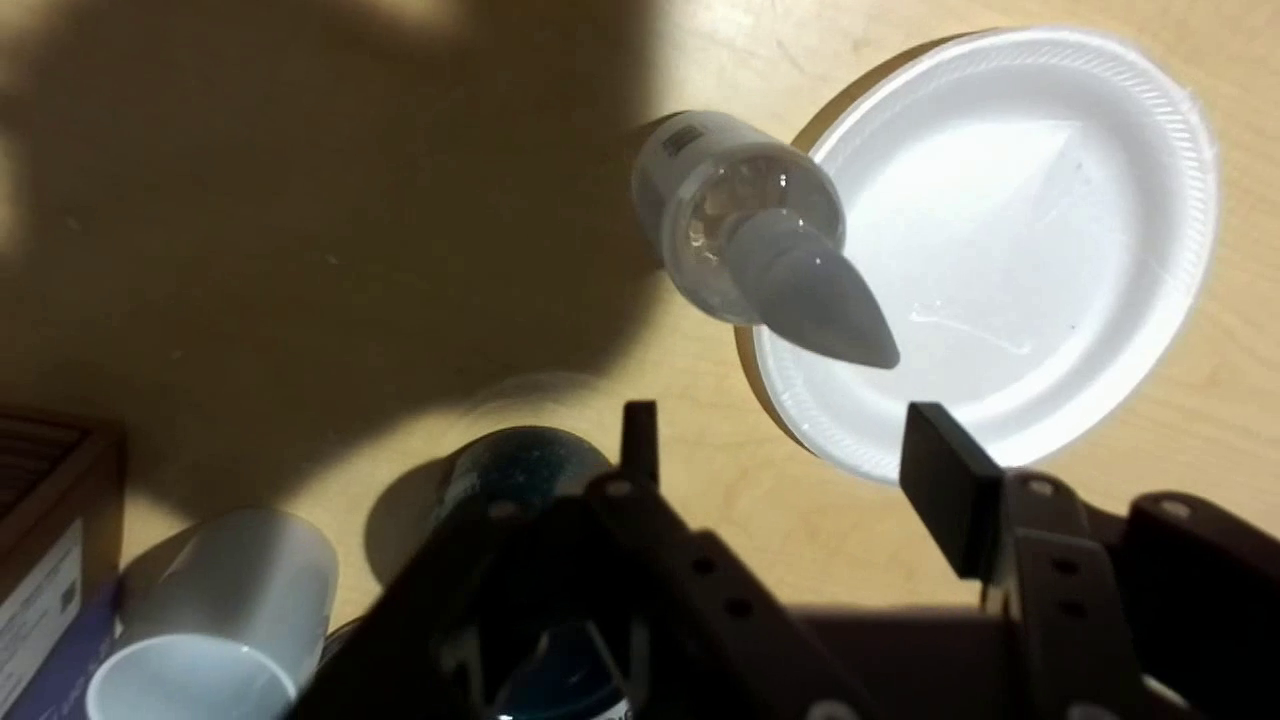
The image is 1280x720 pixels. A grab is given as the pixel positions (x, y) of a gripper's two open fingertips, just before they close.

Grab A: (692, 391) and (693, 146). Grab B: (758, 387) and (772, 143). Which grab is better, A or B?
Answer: B

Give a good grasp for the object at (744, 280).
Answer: [[689, 347], [837, 150]]

